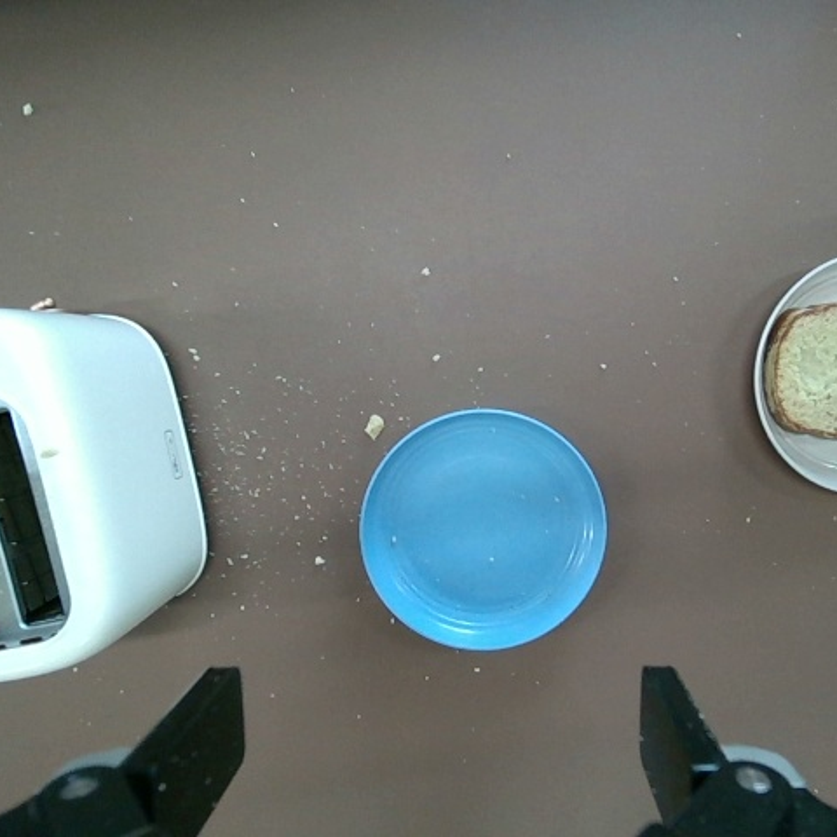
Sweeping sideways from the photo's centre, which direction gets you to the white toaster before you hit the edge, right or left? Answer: left
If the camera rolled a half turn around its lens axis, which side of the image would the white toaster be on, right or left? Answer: right
